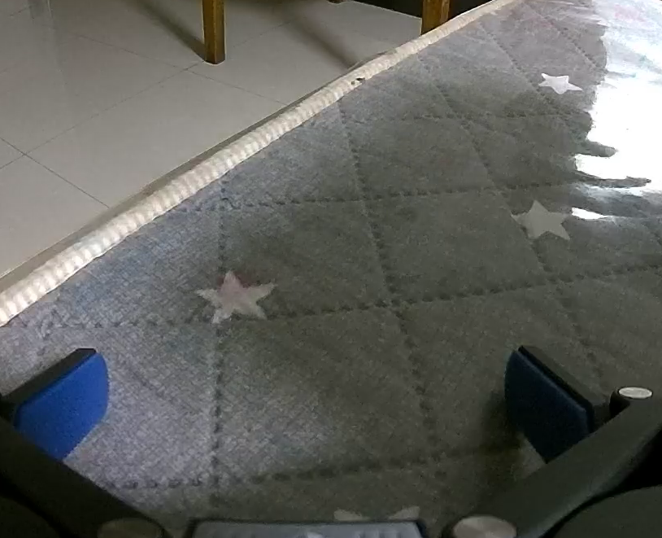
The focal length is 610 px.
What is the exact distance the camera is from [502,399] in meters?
0.15

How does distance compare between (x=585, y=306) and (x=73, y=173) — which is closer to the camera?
(x=585, y=306)

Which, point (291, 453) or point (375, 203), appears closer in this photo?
point (291, 453)

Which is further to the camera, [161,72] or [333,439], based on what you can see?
[161,72]

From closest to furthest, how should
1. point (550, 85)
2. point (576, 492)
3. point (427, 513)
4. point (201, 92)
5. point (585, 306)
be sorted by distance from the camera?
point (576, 492) → point (427, 513) → point (585, 306) → point (550, 85) → point (201, 92)

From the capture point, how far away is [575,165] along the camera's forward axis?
0.783ft

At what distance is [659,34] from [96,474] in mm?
447

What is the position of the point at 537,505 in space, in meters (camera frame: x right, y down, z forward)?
(0.026, 0.030, 0.069)

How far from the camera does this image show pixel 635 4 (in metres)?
0.43

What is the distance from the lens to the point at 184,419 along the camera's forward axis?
5.83 inches

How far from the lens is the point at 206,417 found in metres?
0.15

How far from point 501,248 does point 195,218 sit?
0.10 m

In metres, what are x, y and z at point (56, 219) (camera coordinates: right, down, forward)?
(-0.607, -0.102, 1.245)

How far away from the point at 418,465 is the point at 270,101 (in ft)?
5.25

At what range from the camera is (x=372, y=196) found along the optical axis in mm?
219

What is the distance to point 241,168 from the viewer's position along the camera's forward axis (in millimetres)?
228

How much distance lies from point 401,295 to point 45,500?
13.2 centimetres

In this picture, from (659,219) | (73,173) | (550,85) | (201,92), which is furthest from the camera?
(201,92)

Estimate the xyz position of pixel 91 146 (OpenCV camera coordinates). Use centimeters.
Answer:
(-61.7, -30.7, 145.6)

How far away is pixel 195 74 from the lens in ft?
5.77

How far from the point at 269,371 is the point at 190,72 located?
1777 millimetres

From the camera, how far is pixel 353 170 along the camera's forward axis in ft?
0.76

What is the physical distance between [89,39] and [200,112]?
2.551 feet
